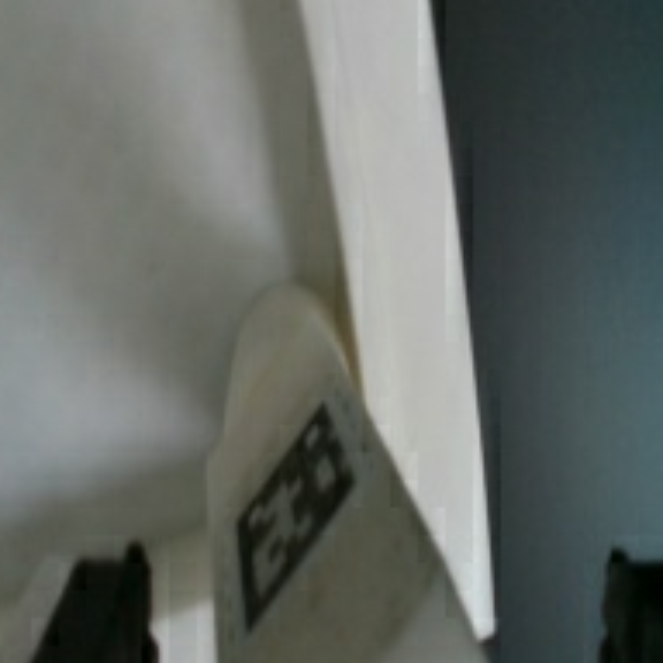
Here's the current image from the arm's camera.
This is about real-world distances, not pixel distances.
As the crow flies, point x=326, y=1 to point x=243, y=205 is 0.04 meters.
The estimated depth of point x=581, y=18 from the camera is 0.15 meters.
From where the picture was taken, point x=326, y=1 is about 0.12 meters away.
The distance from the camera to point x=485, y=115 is 0.15 meters.
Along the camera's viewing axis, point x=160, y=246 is 0.15 meters out.
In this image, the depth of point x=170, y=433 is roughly 0.16 meters.
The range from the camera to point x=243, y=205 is 0.15 meters.
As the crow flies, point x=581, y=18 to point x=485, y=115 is 0.03 meters.
